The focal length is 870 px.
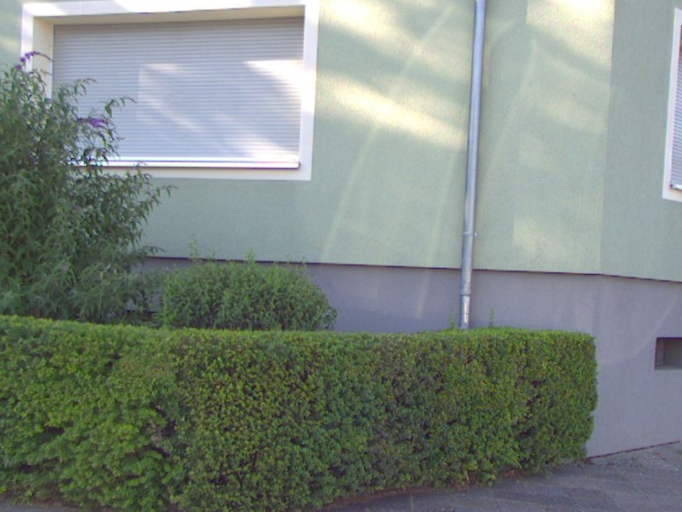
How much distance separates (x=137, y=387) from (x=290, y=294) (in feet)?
6.23

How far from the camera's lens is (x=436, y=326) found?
712 cm

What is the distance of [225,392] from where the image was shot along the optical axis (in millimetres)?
4712

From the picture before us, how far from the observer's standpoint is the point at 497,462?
6.59 metres

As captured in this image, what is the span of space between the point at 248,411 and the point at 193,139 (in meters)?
4.72

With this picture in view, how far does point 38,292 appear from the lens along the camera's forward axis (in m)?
6.08

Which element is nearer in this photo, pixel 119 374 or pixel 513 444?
pixel 119 374

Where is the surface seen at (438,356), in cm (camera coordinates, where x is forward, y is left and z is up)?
(598, -66, -67)

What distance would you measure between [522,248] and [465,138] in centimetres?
108

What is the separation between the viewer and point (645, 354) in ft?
27.5

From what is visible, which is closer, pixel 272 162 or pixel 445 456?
pixel 445 456

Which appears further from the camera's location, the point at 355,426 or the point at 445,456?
the point at 445,456

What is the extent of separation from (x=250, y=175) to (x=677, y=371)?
4.61 metres

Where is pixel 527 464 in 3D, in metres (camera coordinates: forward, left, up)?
(6.97, -1.50, -1.61)

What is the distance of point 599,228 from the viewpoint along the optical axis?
775 cm

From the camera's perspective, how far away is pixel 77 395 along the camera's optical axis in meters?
4.79

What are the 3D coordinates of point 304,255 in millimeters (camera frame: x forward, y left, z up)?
(6909, 296, -1)

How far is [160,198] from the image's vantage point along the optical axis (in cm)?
748

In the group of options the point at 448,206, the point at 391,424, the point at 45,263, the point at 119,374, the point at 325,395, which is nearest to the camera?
the point at 119,374

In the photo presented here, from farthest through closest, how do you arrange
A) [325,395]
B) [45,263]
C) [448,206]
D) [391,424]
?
1. [448,206]
2. [45,263]
3. [391,424]
4. [325,395]

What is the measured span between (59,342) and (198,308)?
1.52 meters

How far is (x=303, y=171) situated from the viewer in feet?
27.5

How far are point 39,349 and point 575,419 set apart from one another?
4.36 metres
